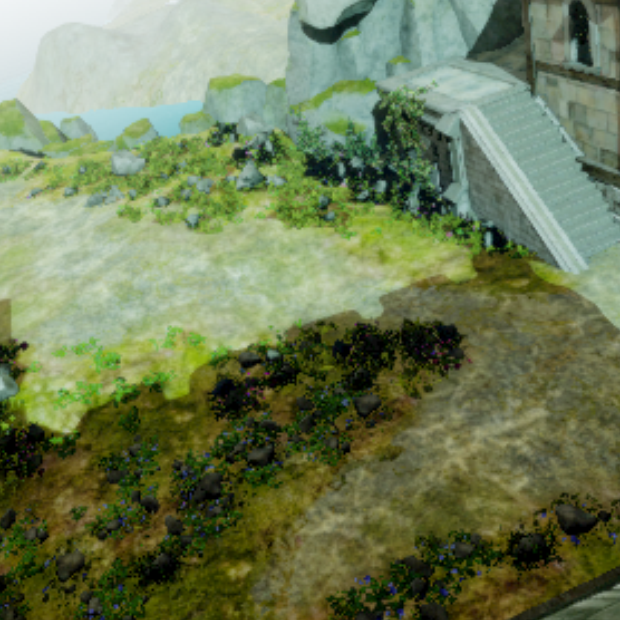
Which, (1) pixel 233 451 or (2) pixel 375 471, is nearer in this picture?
(2) pixel 375 471

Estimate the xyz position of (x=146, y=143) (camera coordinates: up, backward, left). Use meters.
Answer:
(8.51, -34.75, 8.38)

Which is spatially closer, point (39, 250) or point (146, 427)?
point (146, 427)

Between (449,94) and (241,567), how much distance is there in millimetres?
16932

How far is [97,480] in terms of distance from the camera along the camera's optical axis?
58.2 feet

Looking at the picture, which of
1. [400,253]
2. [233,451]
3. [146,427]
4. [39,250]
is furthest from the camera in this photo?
[39,250]

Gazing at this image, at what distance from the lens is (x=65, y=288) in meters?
23.9

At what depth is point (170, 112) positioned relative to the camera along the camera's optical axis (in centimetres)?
6851

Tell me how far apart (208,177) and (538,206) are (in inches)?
547

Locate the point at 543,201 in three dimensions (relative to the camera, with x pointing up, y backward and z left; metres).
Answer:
(3.33, -21.78, -6.74)

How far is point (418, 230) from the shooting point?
2465cm

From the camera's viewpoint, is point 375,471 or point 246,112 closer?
point 375,471

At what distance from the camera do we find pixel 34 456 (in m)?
18.2

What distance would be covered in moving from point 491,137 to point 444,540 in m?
12.9

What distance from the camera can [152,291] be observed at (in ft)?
76.6

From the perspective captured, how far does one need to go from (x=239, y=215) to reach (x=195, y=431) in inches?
401

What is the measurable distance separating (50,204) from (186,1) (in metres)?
52.3

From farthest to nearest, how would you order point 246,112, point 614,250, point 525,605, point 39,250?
point 246,112
point 39,250
point 614,250
point 525,605

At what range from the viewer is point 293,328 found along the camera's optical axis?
21.9 metres

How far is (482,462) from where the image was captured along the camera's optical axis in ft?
53.2

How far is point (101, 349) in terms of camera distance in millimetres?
20980

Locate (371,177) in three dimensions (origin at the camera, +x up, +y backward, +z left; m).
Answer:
(5.32, -28.00, -2.29)

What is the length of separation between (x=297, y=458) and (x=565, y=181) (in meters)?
11.9
